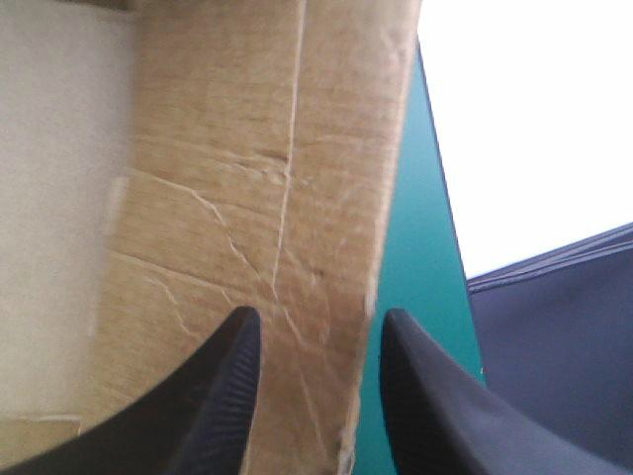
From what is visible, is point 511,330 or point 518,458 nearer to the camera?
point 518,458

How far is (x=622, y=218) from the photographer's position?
27.5 centimetres

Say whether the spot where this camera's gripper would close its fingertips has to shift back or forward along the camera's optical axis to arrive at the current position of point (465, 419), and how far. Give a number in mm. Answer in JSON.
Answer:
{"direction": "back", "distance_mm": 48}

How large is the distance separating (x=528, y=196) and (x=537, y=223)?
16 mm

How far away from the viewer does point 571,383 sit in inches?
11.31

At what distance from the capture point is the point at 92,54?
0.187 m

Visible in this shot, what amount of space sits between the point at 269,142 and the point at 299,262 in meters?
0.035

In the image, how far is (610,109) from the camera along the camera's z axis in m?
0.262

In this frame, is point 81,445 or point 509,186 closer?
point 81,445

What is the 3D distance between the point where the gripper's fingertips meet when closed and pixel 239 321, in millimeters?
25

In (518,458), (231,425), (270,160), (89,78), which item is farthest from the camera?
(89,78)

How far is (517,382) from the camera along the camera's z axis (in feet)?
0.913

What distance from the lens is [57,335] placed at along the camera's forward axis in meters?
0.203

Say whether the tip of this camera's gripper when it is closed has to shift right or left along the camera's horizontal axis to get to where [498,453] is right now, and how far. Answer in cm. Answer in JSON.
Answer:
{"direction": "right", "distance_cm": 2.3}

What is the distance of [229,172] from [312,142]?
0.091ft

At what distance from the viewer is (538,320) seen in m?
0.275

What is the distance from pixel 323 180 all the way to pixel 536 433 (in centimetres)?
7.7

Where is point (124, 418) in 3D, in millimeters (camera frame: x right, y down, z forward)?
(-28, 30, 72)

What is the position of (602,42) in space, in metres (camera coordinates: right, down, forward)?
(0.148, -0.089, 0.254)

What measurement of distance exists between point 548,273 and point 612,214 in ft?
0.161

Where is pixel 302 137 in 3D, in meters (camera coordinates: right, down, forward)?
(-0.004, -0.021, 0.132)

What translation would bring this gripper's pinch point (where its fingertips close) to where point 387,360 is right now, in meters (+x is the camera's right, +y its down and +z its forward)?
(0.015, 0.002, -0.009)

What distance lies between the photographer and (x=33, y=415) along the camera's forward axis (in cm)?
20.8

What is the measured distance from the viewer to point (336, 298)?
0.129m

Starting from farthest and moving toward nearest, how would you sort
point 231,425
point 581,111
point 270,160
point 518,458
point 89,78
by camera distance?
point 581,111 > point 89,78 > point 270,160 > point 231,425 > point 518,458

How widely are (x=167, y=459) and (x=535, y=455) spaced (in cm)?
4.7

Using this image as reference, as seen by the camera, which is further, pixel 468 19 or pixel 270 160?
pixel 468 19
